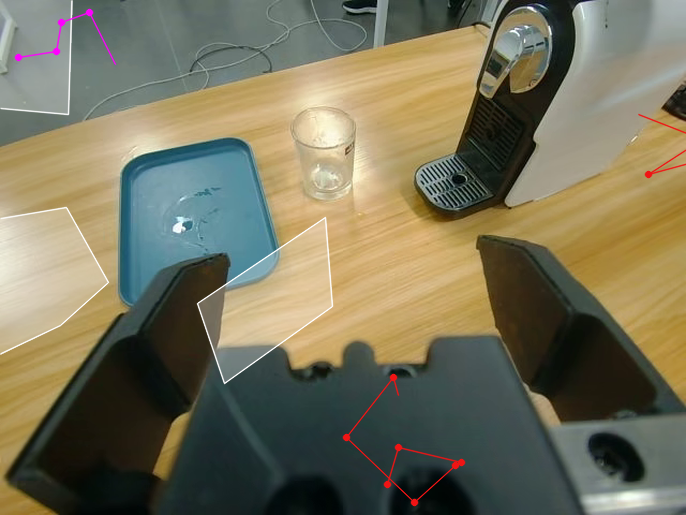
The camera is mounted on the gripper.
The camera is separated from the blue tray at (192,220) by 39.1cm.
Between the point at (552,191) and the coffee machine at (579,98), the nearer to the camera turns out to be the coffee machine at (579,98).
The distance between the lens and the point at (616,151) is 39.6cm.
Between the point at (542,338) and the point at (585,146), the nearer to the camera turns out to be the point at (542,338).
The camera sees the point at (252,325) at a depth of 32.9cm.
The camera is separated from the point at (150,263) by 36.3cm.
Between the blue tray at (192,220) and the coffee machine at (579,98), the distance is 42.2cm.
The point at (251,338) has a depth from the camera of 32.3cm.
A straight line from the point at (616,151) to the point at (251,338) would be 49.5cm long.
